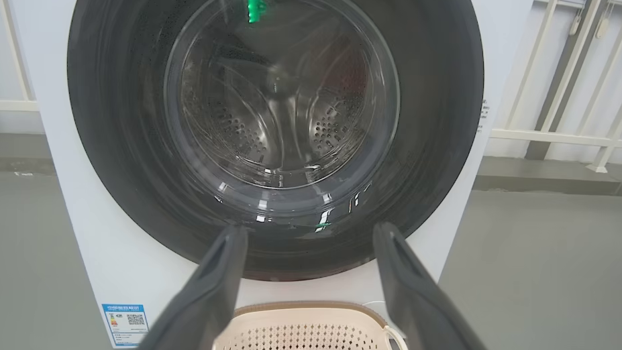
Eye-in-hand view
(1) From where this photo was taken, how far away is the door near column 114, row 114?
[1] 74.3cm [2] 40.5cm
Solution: 2
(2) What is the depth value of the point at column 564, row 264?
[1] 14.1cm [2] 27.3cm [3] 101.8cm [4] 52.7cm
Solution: 3
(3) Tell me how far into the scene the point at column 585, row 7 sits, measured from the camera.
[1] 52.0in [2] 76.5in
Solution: 1
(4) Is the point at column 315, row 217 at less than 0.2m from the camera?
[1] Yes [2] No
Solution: 2
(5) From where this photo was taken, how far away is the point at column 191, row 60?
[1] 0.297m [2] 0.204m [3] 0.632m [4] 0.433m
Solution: 4
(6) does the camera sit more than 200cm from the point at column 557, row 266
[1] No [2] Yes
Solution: 1
